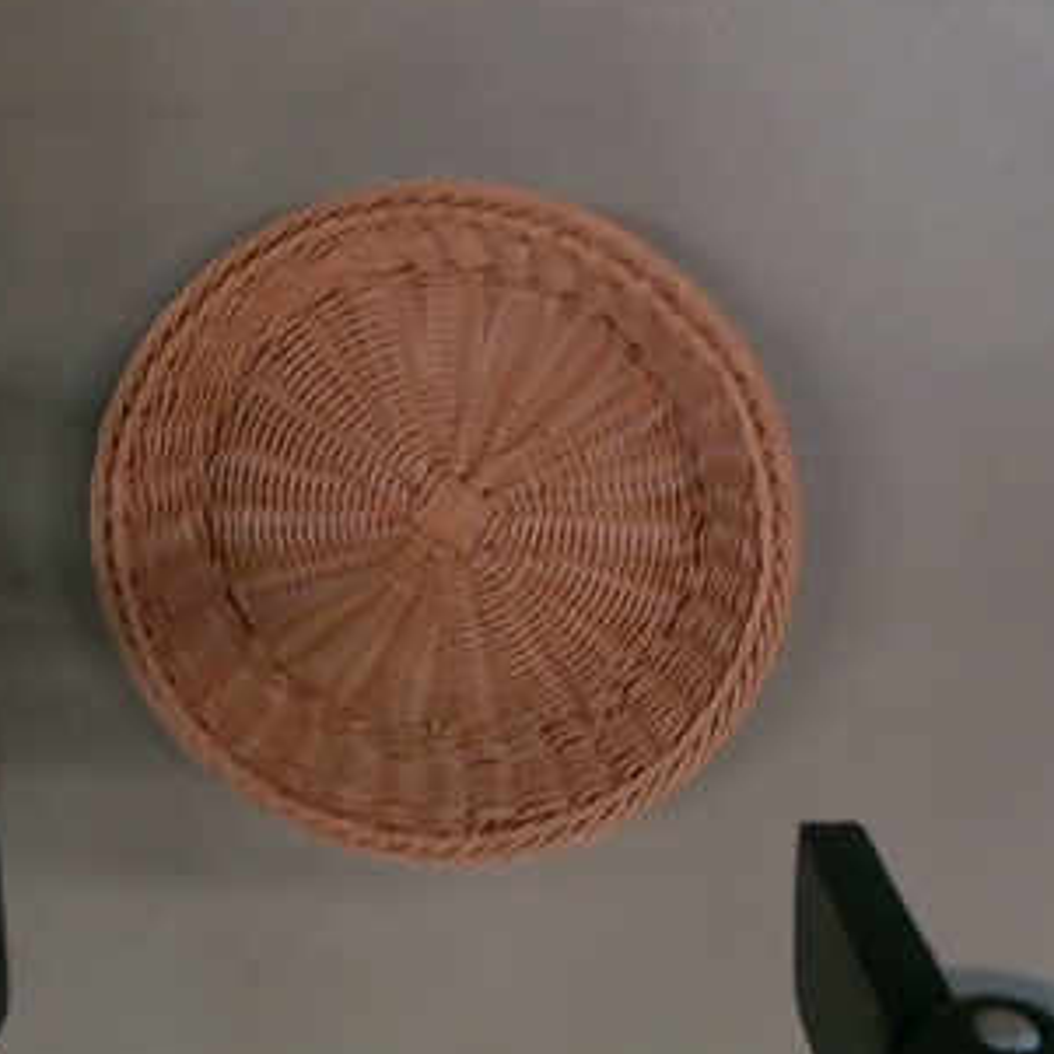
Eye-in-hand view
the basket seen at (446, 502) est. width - 0.290 meters
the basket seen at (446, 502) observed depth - 0.604 meters
